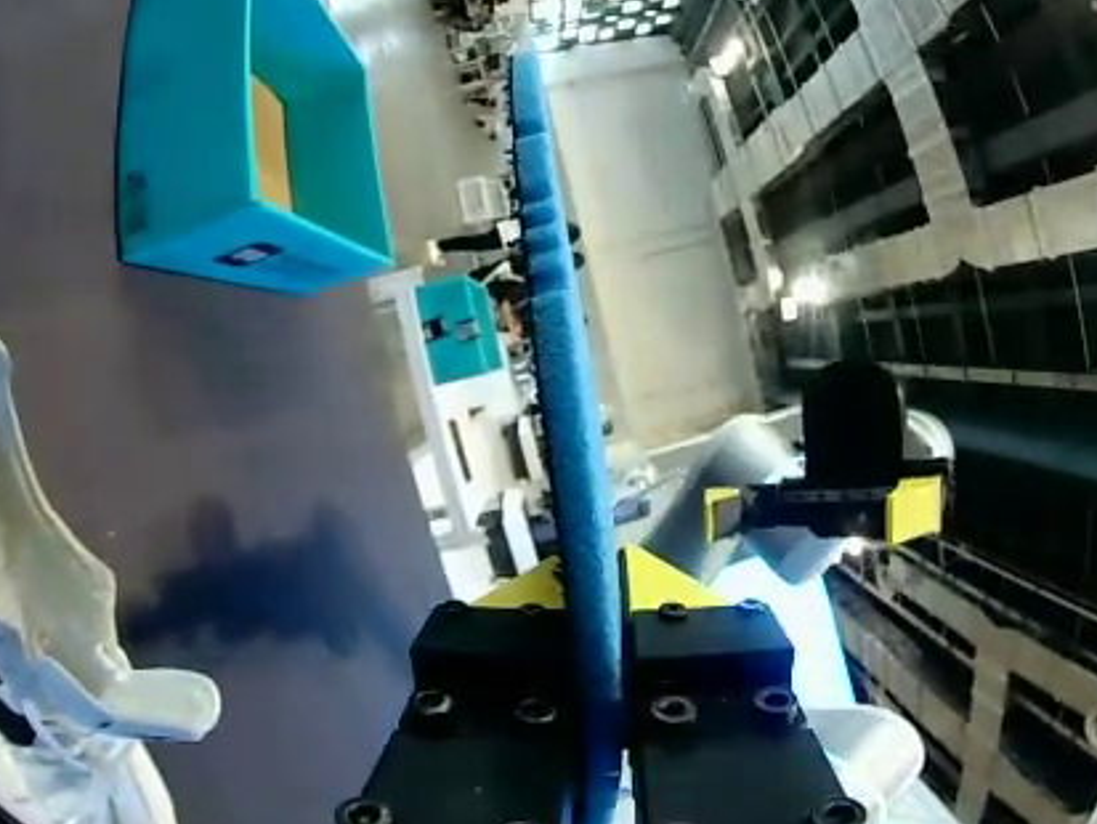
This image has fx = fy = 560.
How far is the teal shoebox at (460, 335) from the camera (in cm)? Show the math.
Physical size ~ 28.2 cm
Edge pixels: (450, 281), (469, 380)
Size in pixels = sqrt((469 - 450)**2 + (380 - 281)**2) = 101 px
Depth = focal length * physical size / size in pixels = 560 * 28.2 / 101 = 156.4 cm
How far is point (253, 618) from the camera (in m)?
0.37
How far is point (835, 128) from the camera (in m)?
7.05
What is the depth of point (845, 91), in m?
6.48
